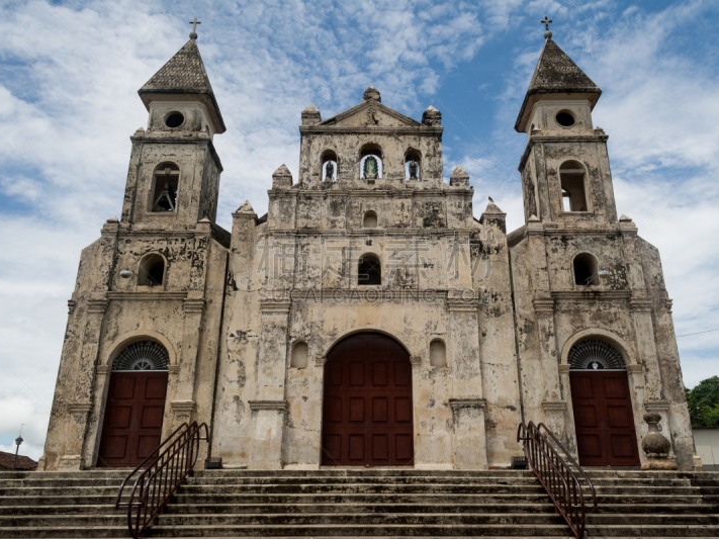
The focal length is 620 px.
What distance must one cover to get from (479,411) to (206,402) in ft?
22.7

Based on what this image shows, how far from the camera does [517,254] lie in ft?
56.9

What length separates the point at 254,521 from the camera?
10.9 meters

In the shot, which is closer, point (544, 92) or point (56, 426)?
point (56, 426)

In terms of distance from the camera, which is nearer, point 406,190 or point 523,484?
point 523,484

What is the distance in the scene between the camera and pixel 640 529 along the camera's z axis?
10.5 meters

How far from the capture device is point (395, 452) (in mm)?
15412

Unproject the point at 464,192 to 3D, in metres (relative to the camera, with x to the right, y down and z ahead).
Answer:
(2.98, -2.18, 17.52)

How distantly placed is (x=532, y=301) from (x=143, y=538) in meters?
11.0

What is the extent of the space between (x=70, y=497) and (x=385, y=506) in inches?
237

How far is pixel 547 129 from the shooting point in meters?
19.0

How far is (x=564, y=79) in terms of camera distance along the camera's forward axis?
1962 centimetres

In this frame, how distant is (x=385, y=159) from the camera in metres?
18.2

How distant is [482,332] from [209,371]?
7.24 metres

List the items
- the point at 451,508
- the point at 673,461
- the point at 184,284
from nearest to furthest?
the point at 451,508 < the point at 673,461 < the point at 184,284

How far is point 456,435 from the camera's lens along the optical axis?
595 inches

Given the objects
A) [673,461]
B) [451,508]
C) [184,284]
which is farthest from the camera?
[184,284]

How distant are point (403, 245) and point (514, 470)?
261 inches

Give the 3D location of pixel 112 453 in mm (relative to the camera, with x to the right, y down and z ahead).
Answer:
(-6242, 4659, 15899)

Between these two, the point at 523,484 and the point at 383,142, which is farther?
the point at 383,142

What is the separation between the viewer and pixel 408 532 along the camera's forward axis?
10.5 metres

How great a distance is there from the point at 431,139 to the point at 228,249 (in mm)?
6752

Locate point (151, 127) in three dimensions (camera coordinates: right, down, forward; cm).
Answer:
(-645, -439, 1942)
